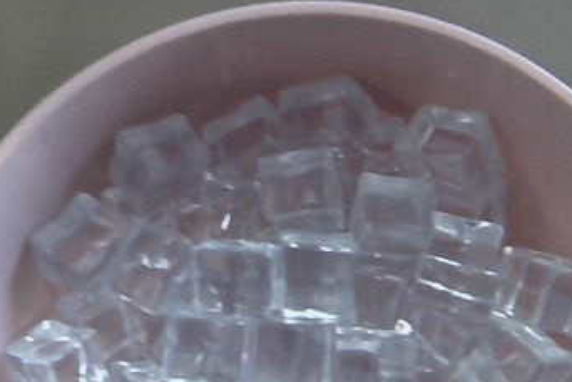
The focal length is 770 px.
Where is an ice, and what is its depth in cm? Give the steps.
Position in the image: (52, 362)
Edges: (12, 377), (93, 352)
Apparent size = sqrt((93 - 12)^2 + (377 - 352)^2) = 85 px
Physical size ≈ 2.6 cm
Distance = focal length * physical size / apparent size = 770 * 2.6 / 85 = 23.6 cm
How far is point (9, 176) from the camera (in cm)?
19.6
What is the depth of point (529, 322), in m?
0.221
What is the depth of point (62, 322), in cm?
24.1
